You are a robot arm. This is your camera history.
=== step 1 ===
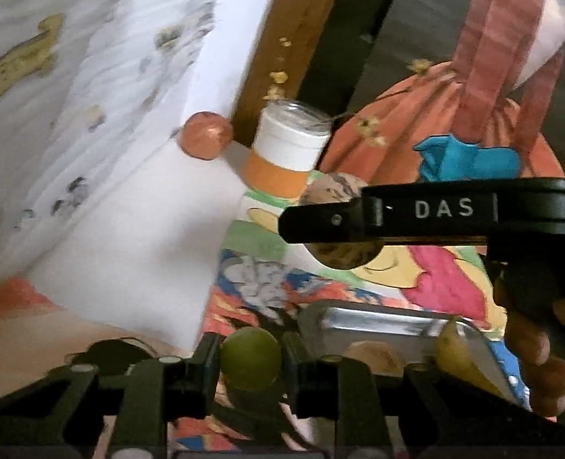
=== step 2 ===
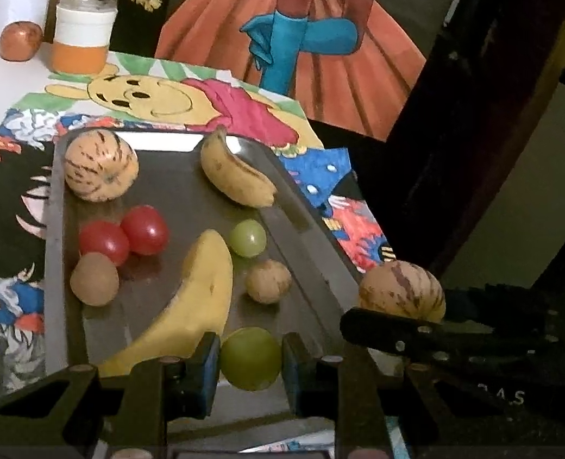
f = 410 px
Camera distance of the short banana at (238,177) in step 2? 32.0 centimeters
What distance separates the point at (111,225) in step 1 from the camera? 32.8 centimeters
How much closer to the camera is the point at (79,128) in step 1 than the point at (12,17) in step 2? 23.6 centimeters
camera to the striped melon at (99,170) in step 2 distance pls 24.9 centimeters
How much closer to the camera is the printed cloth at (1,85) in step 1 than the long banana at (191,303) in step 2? 6.9 centimeters
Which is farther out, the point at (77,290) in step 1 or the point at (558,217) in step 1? The point at (77,290) in step 1
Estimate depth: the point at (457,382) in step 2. 8.6 centimeters
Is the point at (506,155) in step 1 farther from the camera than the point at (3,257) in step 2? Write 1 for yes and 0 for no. 1
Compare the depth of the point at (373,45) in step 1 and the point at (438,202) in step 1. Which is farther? The point at (373,45) in step 1
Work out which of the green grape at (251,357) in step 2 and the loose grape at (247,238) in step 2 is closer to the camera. The green grape
